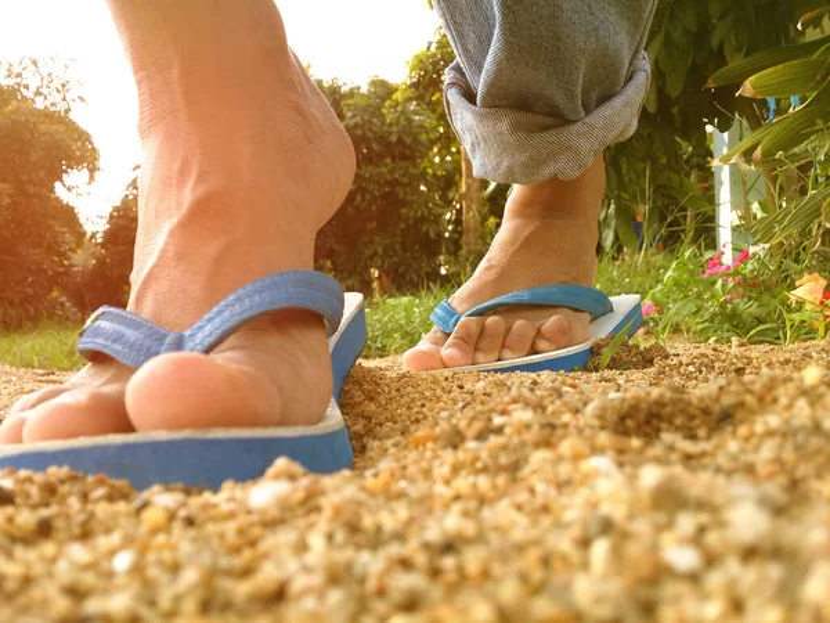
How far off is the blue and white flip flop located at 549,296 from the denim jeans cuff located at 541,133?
136 millimeters

